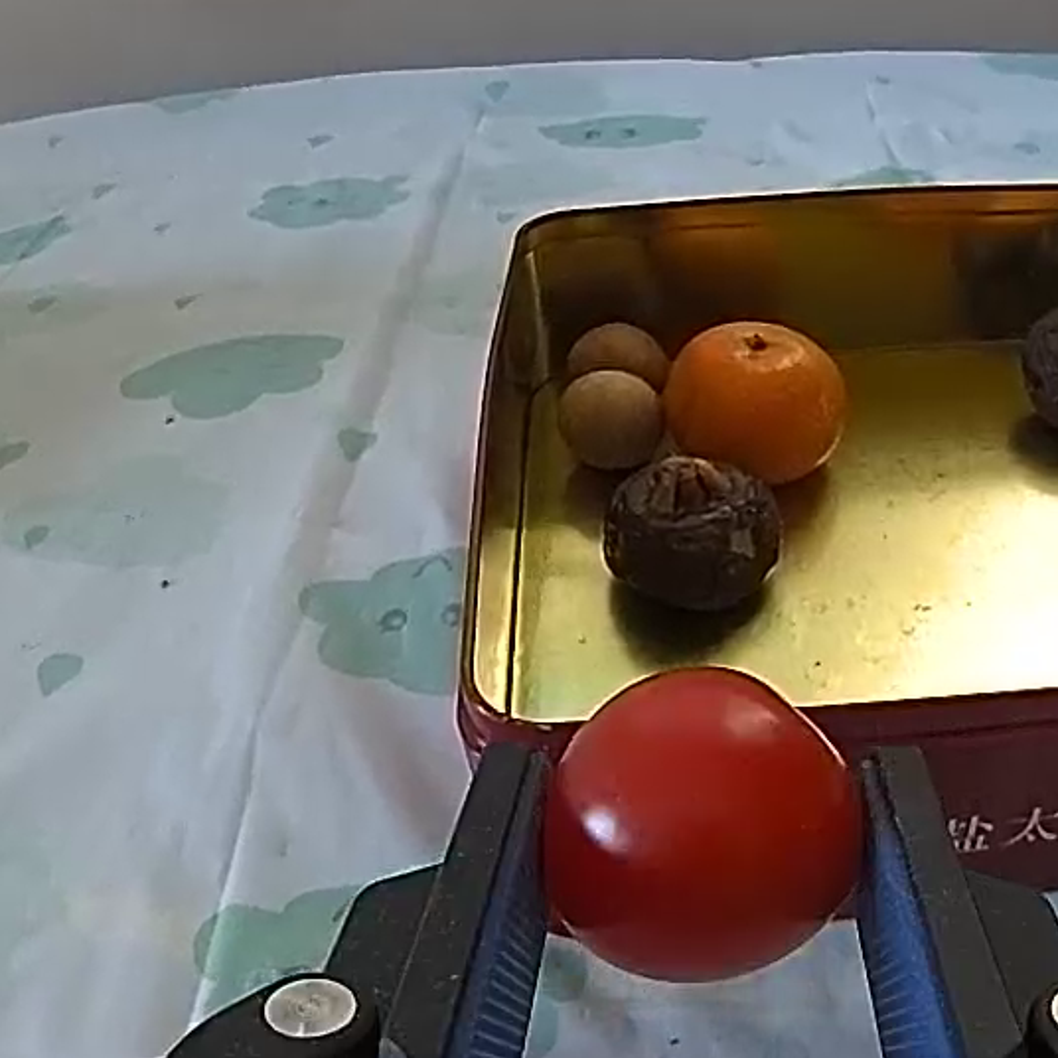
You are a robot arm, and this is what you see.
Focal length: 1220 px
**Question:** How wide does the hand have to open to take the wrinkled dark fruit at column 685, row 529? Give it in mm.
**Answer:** Around 38 mm, I'd say.

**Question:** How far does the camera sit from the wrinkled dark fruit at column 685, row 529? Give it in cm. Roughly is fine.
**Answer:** That's 25 cm.

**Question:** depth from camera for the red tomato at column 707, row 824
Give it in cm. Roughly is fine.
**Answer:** The camera is 11 cm from the red tomato at column 707, row 824.

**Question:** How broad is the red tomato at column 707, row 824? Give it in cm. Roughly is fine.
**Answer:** I'd put it at 3 cm.

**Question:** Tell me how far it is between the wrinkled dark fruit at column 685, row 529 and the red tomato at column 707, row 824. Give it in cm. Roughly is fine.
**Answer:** 14 cm or so.

